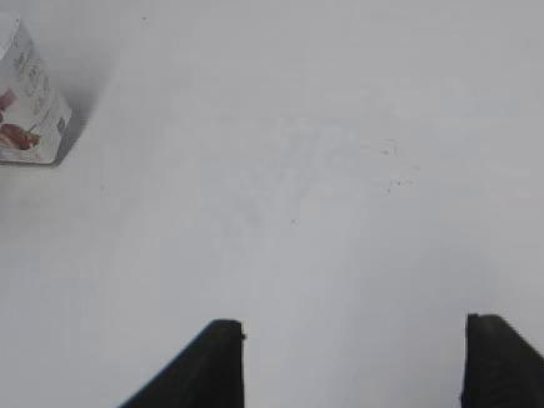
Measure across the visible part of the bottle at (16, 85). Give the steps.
Actual size ≈ 10.4 cm
Edge pixels: (16, 14), (16, 163)
Size in the image = 163 - 14 = 149 px
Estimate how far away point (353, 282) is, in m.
0.40
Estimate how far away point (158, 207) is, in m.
0.43
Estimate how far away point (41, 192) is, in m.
0.44
